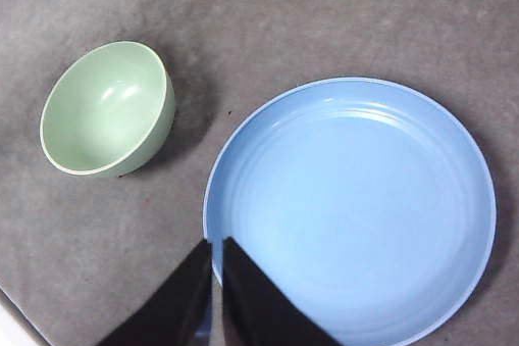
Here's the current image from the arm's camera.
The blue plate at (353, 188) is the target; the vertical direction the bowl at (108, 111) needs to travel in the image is down.
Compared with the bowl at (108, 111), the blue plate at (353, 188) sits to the right in the photo.
